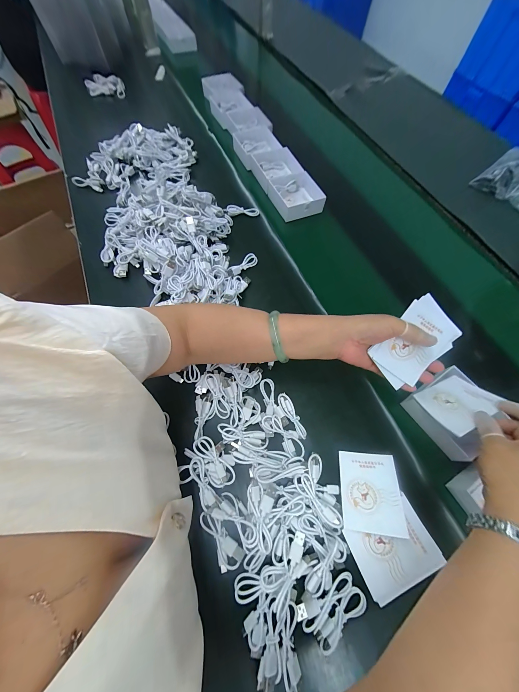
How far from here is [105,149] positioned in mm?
581

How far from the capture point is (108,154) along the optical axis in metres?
0.579

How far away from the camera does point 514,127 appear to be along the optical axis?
146.5cm

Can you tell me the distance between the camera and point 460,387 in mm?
350

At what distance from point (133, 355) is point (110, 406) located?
4.7cm

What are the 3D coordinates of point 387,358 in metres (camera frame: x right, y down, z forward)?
(0.166, 0.016, 0.310)

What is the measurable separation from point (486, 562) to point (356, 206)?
3.359 feet

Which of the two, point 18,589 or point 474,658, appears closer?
point 18,589

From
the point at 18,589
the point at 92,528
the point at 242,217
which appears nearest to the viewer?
the point at 18,589

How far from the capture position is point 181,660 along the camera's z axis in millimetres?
185

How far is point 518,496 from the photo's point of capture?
224 millimetres

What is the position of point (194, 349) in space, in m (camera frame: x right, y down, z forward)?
(-0.080, 0.004, 0.293)

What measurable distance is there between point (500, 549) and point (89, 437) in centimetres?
35.9

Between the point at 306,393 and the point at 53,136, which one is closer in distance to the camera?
the point at 306,393

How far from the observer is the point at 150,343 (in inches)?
9.29

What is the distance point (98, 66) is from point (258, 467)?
4.175 feet

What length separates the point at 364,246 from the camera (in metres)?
0.971

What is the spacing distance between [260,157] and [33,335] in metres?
0.680

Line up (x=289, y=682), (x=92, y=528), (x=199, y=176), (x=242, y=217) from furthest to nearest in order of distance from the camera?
(x=199, y=176) > (x=242, y=217) > (x=289, y=682) > (x=92, y=528)

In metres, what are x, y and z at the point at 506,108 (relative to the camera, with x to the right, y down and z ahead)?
(1.499, -1.442, 1.447)

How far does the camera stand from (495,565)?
0.674 feet

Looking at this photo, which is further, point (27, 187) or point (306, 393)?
point (27, 187)
